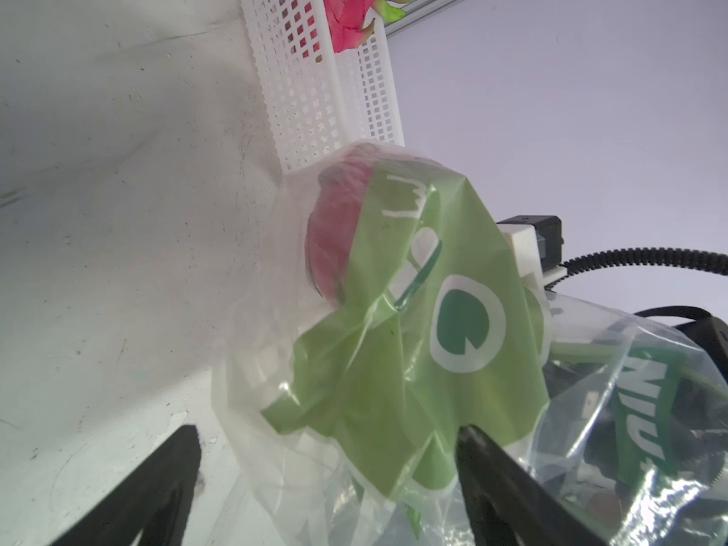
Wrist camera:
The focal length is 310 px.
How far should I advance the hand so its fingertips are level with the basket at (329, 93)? around 26.3 cm
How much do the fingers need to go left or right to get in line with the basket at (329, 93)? left 0.4 cm
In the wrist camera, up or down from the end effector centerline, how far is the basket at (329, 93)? up 9.6 cm
